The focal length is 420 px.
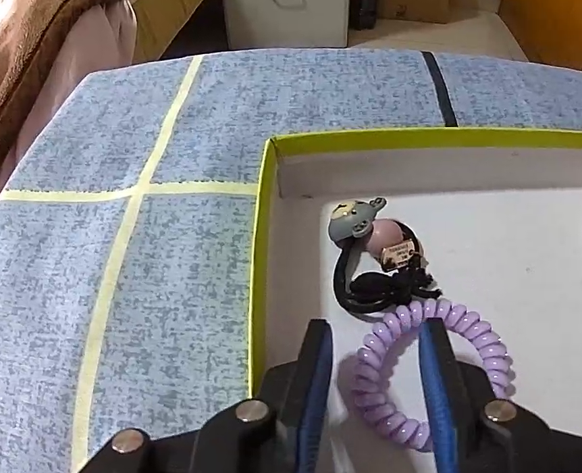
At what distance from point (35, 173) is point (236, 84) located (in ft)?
0.432

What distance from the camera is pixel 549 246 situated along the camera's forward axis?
0.151 meters

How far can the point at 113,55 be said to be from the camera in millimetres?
573

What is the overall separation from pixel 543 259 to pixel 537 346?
41 mm

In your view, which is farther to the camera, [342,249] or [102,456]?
[342,249]

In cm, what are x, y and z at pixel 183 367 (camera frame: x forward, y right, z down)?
(13.9, -3.9, 4.6)

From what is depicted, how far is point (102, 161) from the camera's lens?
0.209 meters

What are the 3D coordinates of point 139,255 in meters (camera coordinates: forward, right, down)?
(0.168, -0.065, 0.008)

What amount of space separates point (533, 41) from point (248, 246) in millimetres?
1370

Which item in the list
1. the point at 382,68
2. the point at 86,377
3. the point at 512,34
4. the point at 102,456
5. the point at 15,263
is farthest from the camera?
the point at 512,34

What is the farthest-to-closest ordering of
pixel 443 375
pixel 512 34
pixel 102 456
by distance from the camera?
pixel 512 34, pixel 443 375, pixel 102 456

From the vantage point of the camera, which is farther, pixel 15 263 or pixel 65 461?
pixel 15 263

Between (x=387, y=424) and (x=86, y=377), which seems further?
(x=86, y=377)

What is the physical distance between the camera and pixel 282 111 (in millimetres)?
217

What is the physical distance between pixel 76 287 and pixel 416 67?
0.734ft

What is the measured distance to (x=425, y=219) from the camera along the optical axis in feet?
0.544

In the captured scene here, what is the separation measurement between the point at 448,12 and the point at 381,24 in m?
0.330

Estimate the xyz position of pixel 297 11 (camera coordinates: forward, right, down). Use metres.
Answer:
(1.112, -0.006, -0.667)

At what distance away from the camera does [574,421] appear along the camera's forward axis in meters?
0.108

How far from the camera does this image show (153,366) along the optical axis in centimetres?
13.9

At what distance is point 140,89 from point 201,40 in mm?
1174

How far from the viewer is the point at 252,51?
0.260m

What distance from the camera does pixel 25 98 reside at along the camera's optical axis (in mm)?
429
